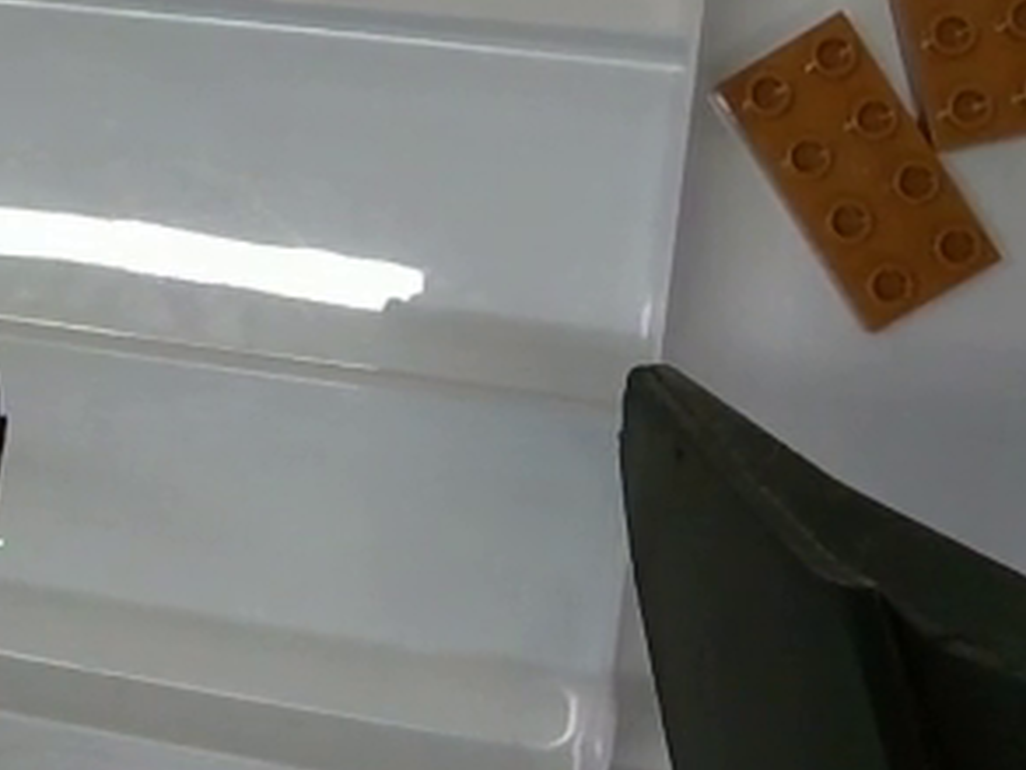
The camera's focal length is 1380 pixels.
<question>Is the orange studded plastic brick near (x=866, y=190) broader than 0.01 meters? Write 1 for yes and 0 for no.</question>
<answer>1</answer>
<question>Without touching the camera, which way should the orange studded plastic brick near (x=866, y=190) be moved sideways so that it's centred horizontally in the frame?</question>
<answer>left</answer>
